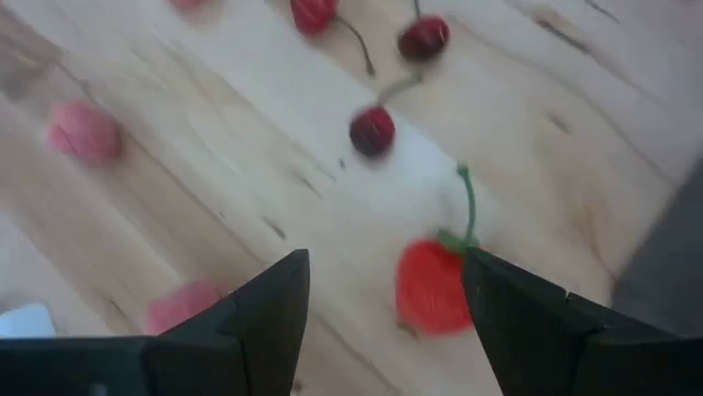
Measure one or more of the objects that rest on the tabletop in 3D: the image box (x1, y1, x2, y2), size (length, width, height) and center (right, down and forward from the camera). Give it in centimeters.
- red strawberry: [349, 106, 395, 158], [2.0, 2.0, 1.8], [1.0, -2.9, 16.6] cm
- red strawberry: [398, 15, 450, 62], [2.2, 1.6, 1.7], [3.4, -7.3, 16.8] cm

